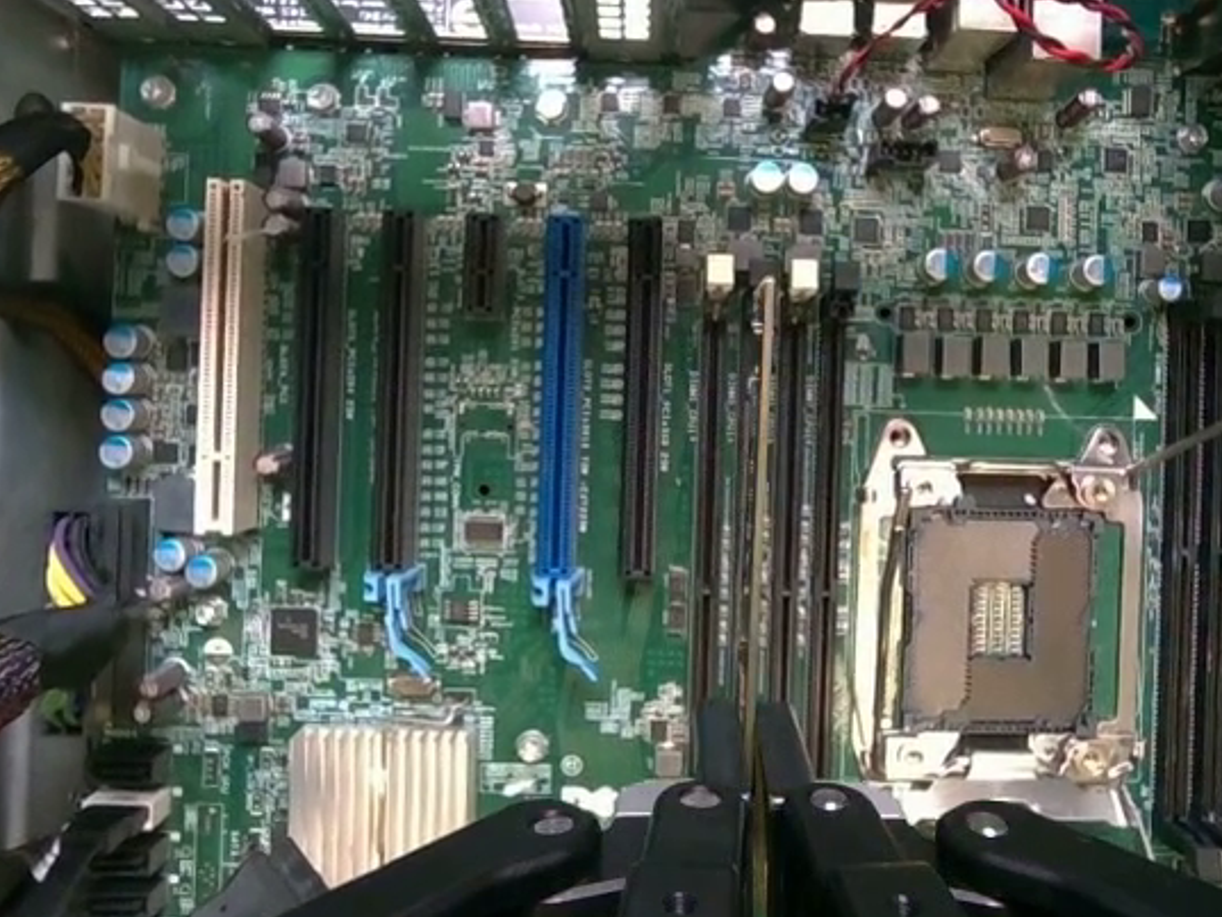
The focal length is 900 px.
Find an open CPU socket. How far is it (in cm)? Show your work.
Position in the image: (988, 613)
Edges: (855, 618), (1139, 627)
Size in pixels = √((1139 - 855)² + (627 - 618)²) = 284 px
Physical size ≈ 7.7 cm
Depth = focal length × physical size / size in pixels = 900 × 7.7 / 284 = 24.4 cm
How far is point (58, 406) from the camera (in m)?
0.215
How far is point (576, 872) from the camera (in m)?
0.097
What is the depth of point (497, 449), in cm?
23.2
